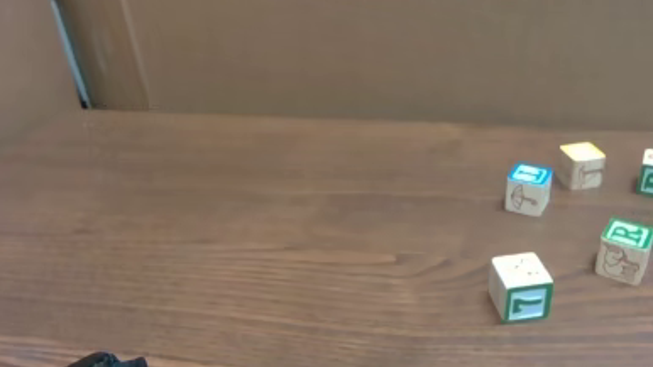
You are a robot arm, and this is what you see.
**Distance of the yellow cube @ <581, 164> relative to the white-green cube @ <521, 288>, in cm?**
Roughly 18.2 cm.

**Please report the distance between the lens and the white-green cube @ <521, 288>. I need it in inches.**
Roughly 12.6 in.

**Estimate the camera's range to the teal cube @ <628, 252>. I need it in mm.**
It's about 340 mm away.

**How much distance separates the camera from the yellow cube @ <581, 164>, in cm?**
Maybe 44.9 cm.

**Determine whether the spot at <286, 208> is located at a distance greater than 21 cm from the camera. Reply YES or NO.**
YES

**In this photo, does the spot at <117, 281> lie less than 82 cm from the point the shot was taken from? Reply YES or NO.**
YES

